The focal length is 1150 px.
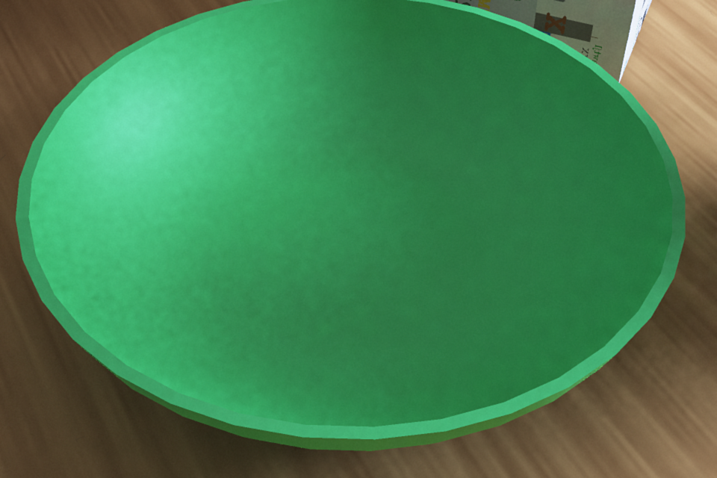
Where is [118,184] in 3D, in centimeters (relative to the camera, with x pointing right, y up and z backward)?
(-6.4, 1.4, -30.5)

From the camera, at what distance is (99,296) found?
0.28 m

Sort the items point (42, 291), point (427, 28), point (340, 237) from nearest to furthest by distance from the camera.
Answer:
point (42, 291)
point (340, 237)
point (427, 28)

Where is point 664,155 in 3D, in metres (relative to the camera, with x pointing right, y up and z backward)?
(0.076, 0.021, -0.285)

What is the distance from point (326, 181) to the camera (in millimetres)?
328

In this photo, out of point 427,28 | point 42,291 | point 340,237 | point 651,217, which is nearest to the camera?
point 42,291

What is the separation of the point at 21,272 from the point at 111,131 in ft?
0.15

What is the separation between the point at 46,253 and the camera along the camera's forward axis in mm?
266

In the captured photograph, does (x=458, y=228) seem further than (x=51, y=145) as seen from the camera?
Yes

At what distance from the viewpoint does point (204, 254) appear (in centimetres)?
30.6

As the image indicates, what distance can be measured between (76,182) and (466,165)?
10.9 cm

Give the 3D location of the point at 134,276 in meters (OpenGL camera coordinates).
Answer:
(-0.057, -0.010, -0.290)

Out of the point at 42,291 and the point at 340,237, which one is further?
the point at 340,237

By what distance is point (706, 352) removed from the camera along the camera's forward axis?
0.29m

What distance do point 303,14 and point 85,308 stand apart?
0.12 m

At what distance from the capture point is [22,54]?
377 mm

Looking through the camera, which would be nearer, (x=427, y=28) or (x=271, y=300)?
(x=271, y=300)

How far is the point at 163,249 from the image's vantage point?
0.30 metres

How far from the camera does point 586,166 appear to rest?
308 mm

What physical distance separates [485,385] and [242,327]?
6.3 cm

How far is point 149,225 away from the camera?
30.5 centimetres

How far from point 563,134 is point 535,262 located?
0.04 m

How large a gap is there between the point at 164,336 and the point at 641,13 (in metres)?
0.20
